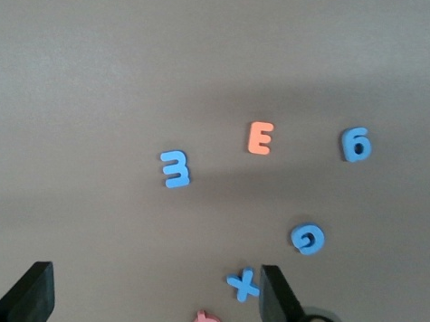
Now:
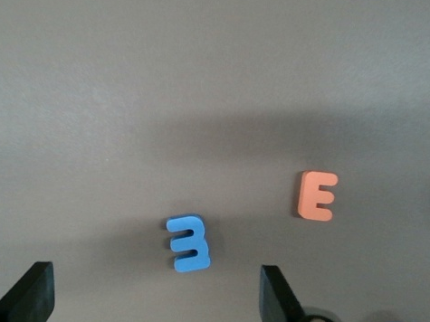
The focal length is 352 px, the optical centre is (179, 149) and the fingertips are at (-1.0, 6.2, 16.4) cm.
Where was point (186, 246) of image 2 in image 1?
[173, 170]
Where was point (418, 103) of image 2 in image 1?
[331, 76]
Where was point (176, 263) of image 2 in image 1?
[167, 182]
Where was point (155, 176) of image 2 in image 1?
[152, 125]
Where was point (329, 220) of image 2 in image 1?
[267, 154]
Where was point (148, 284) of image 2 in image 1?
[148, 196]
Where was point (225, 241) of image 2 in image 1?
[200, 167]
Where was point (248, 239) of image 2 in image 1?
[215, 166]
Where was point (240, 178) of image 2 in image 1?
[210, 126]
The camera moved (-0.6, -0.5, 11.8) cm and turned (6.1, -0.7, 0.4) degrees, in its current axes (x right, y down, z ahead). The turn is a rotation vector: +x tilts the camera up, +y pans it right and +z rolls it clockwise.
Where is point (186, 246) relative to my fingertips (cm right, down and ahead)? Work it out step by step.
Same point in image 1: (173, 170)
Lens distortion: small
Corrected for the turn = (173, 170) rotated by (-6.1, 0.7, -0.4) degrees = (178, 208)
Disparity in y = 208 - 246 = -38 px
Pixels from centre = 208 - 149 = 59 px
Depth = (focal length · move down - pixels from centre · move ahead) / disparity = (352 · (-0.5) - 59 · 11.8) / (-38) = (-176 - 696.2) / (-38) = -872.2 / (-38) = 23.0 cm
Right of the camera = (x - centre x) · depth / focal length = (186 - 179) · 23.0 / 352 = 0.5 cm
Down from the camera = (y - centre y) · depth / focal length = (246 - 149) · 23.0 / 352 = 6.3 cm
From the fingertips = (right, down, depth) - fingertips = (0.5, 6.3, 23.0) - (-1.0, 6.2, 16.4) = (1.5, 0.1, 6.6) cm
Would the fingertips close on that exact spot? no
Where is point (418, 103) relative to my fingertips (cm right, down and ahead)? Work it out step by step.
Same point in image 1: (331, 76)
Lens distortion: small
Corrected for the turn = (331, 76) rotated by (-6.1, 0.7, -0.4) degrees = (333, 113)
Disparity in x = 333 - 418 = -85 px
Pixels from centre = 333 - 179 = 154 px
Depth = (focal length · move right - pixels from centre · move ahead) / disparity = (352 · (-0.6) - 154 · 11.8) / (-85) = (-211.2 - 1817.2) / (-85) = -2028.4 / (-85) = 23.9 cm
Right of the camera ≈ 16.5 cm
Down from the camera ≈ -3.2 cm
From the fingertips = (right, down, depth) - fingertips = (16.5, -3.2, 23.9) - (-1.0, 6.2, 16.4) = (17.5, -9.4, 7.5) cm
Would the fingertips close on that exact spot? no
